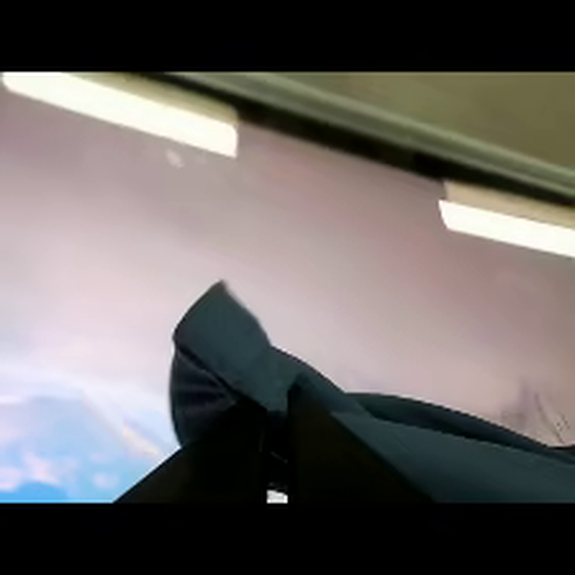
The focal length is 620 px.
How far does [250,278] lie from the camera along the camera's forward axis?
651 millimetres

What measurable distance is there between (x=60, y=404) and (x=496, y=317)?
1.602 feet

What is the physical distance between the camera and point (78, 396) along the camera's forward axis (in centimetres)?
55.6

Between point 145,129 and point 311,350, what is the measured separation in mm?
306

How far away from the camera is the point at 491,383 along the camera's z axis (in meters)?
0.678

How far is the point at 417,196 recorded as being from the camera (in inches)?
30.06

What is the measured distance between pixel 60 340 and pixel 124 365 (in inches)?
2.49

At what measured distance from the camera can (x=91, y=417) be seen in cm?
55.2

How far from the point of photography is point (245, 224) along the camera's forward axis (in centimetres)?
67.5

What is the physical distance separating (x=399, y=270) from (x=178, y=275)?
0.256 meters

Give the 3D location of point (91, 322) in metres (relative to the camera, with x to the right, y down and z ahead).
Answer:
(-0.168, 0.024, 0.586)

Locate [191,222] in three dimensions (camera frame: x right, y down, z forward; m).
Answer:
(-0.082, -0.080, 0.657)

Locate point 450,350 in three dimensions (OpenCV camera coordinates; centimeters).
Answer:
(20.2, 5.9, 68.4)

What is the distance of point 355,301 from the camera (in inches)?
26.64

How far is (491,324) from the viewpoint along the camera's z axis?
71.4 centimetres

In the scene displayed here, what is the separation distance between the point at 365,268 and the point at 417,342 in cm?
10.1

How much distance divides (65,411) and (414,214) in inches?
18.05

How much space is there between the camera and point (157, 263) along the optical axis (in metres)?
0.628
